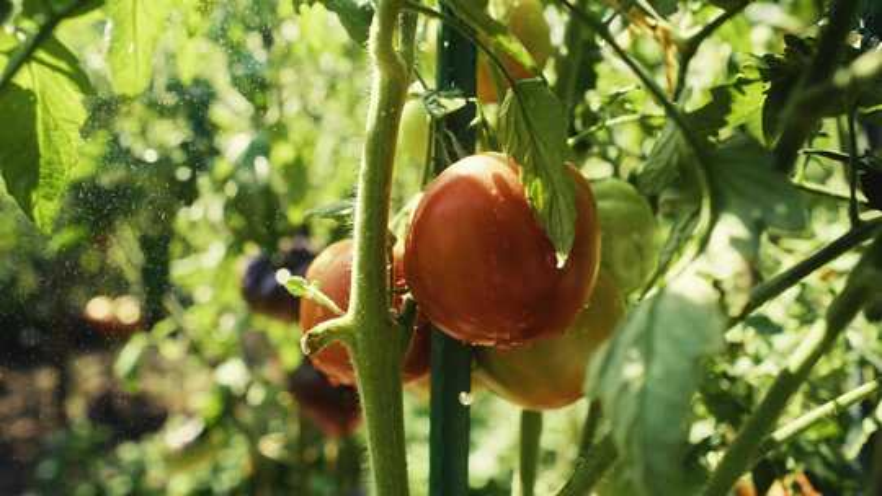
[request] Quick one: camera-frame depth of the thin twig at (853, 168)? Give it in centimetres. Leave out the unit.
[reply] 59.2
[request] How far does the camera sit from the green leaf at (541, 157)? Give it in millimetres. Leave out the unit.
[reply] 633
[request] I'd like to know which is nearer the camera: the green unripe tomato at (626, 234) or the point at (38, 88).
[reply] point at (38, 88)
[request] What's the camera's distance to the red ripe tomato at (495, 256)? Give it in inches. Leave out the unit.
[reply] 26.2
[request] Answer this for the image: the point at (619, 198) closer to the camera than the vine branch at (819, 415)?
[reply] No.
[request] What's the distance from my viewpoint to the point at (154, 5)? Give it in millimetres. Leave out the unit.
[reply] 690
